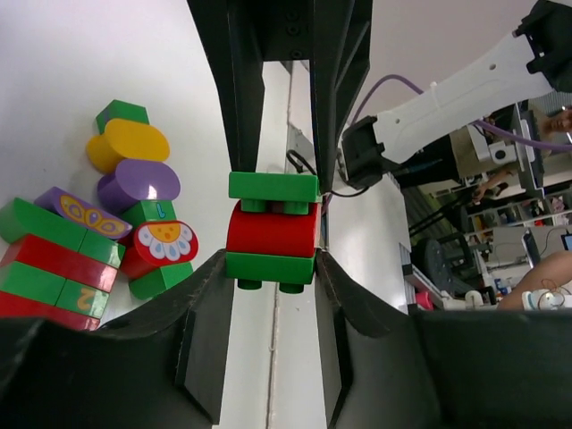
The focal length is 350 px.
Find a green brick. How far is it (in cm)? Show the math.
Position in the image: (24, 281)
Edge pixels: (26, 297), (34, 268)
Apparent size = sqrt((34 - 26)**2 + (297 - 268)**2) = 30 px
Physical size ~ 1.8 cm
Distance = focal length * physical size / apparent size = 350 * 1.8 / 30 = 21.0 cm
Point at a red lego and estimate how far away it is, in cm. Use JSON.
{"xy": [32, 250], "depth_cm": 22.1}
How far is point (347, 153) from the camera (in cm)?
52.5
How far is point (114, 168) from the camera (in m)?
0.299
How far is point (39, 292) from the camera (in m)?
0.217
